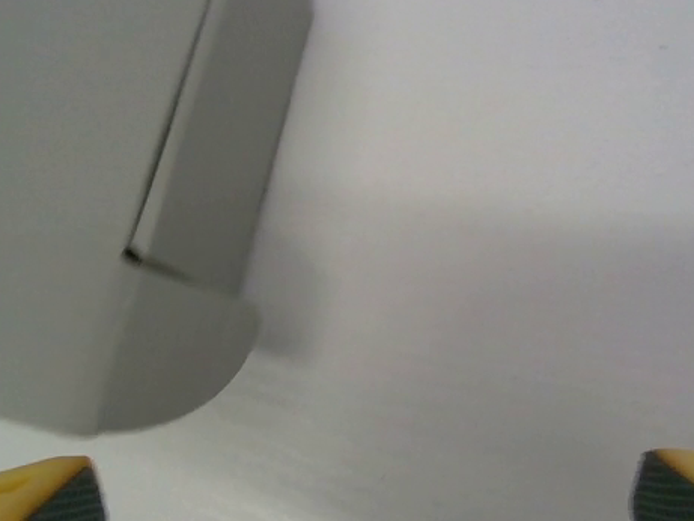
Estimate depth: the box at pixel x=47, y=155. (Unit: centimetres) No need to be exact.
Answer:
14 centimeters
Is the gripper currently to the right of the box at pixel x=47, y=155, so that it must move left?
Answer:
yes
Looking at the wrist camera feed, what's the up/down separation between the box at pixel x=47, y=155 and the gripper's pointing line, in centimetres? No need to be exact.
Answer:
up by 4 centimeters
